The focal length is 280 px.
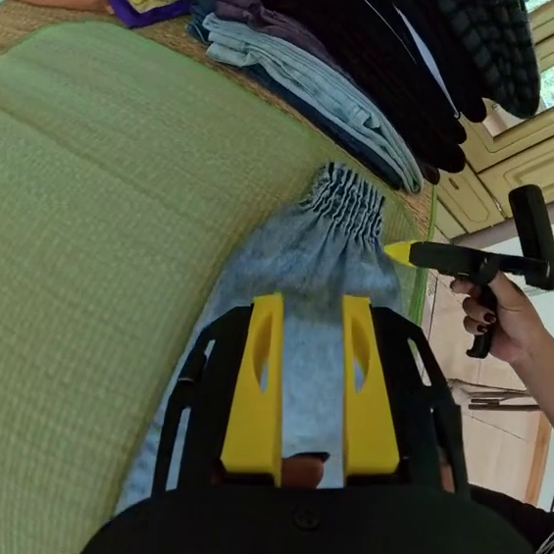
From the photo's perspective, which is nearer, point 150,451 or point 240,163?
point 150,451

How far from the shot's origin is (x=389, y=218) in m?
0.446

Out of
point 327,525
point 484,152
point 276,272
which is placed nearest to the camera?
point 327,525

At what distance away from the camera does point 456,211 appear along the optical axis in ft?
5.697

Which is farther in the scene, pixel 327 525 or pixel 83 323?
pixel 83 323

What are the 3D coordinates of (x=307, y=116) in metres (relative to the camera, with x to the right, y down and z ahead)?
(0.045, -0.278, 0.436)

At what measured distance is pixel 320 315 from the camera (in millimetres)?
304

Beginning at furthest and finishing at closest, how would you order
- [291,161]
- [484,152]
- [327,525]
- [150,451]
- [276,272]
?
[484,152] > [291,161] > [276,272] > [150,451] > [327,525]

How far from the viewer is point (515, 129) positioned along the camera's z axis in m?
1.005

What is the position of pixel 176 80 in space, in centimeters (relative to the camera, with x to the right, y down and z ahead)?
(-15.9, -29.7, 35.1)

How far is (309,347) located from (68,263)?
0.880 feet

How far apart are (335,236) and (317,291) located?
7.8 centimetres

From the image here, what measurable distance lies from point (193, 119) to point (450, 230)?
2116 millimetres

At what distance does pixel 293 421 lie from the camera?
263 mm

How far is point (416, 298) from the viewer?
1.372ft

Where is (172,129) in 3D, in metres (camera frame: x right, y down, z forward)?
(-0.140, -0.193, 0.326)

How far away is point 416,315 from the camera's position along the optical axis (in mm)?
404

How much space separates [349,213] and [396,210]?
16.2 centimetres

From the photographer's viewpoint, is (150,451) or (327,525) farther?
(150,451)

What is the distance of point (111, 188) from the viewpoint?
0.901ft

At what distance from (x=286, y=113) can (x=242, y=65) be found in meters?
0.110

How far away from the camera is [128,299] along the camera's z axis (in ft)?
0.833

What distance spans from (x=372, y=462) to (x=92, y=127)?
0.414 m
